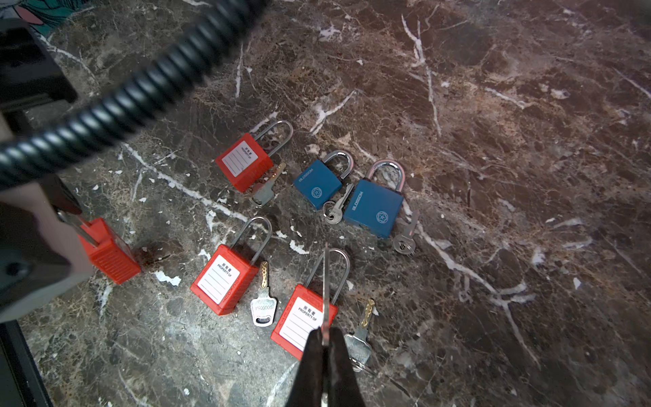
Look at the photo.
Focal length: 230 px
is the camera less than 40 cm away from pixel column 502, row 390
yes
Find which of pixel column 172, row 358 and pixel column 544, row 78 lies farther from the camera.
pixel column 544, row 78
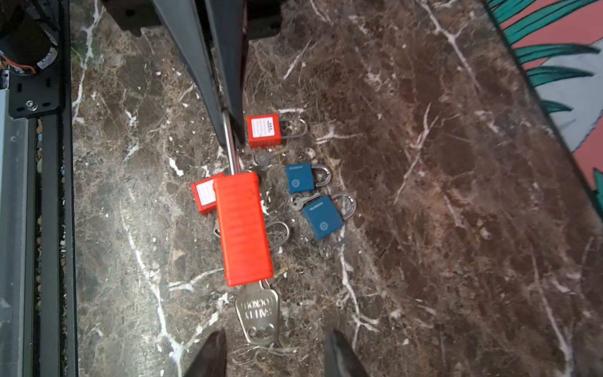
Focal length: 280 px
is the camera less than 30 cm away from pixel column 364, row 59
no
Find which of pixel column 130, row 342 and pixel column 50, row 122 lies farther from the camera.
pixel column 50, row 122
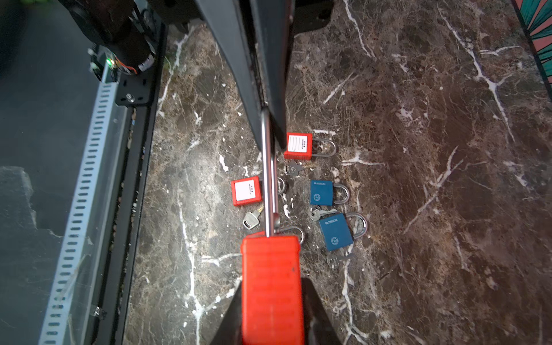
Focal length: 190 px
is the camera less than 20 cm away from pixel column 406, row 51
no
Find which of pixel column 446, row 52 and pixel column 242, row 40 lies farther from the camera.
pixel column 446, row 52
